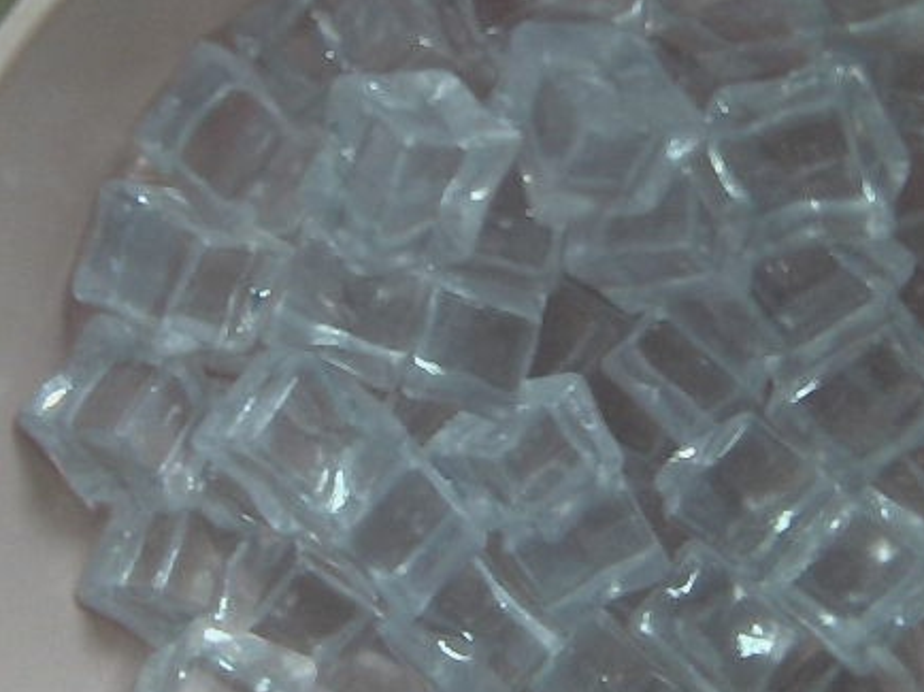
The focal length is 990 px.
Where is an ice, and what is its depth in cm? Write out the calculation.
Position in the image: (409, 167)
Edge pixels: (380, 271), (437, 71)
Span in pixels = √((437 - 380)² + (271 - 71)²) = 208 px
Actual span ≈ 3.5 cm
Depth = focal length · actual span / span in pixels = 990 · 3.5 / 208 = 16.7 cm
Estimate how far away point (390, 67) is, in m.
0.16
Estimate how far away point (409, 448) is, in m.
0.17
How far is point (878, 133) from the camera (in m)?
0.15
